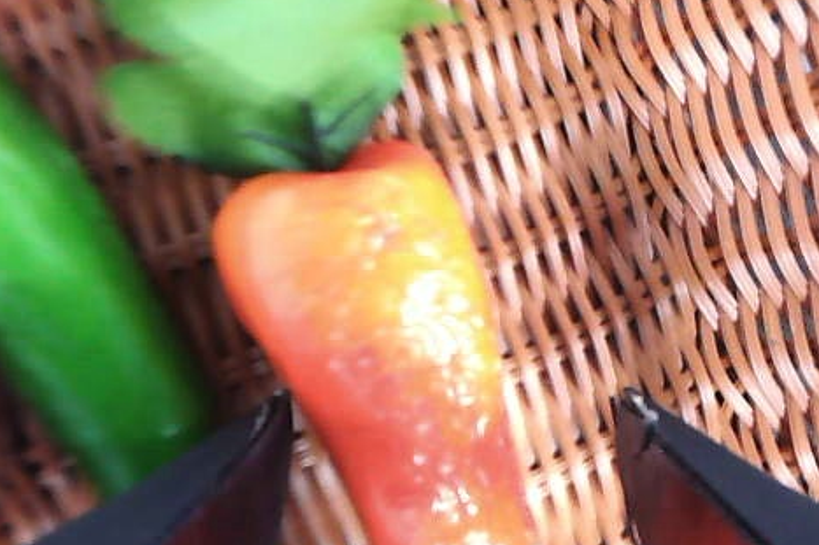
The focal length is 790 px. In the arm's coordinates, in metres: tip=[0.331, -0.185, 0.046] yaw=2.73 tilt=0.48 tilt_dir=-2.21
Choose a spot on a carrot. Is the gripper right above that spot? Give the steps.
Carrot: at (397, 377)
Going straight down, the gripper lands at: (454, 417)
Error right in the image ≈ -0.010 m
Error up in the image ≈ 0.008 m
Image right, in the arm's axes = (cos(yaw), sin(yaw)) = (cos(2.73), sin(2.73)) = (-0.916, 0.400)
Image up, in the arm's axes = (-sin(yaw), cos(yaw)) = (-0.400, -0.916)
Move = error right · image right + error up · image up = -0.010 · (-0.916, 0.400) + 0.008 · (-0.400, -0.916) = (0.006, -0.011) m
Target = tip + move = (0.331, -0.185) + (0.006, -0.011) = (0.337, -0.196) m
Distance to move = √(0.006² + (-0.011)²) = 0.013 m
Lined up (within 0.02 m)? 0.013 < 0.02, so yes
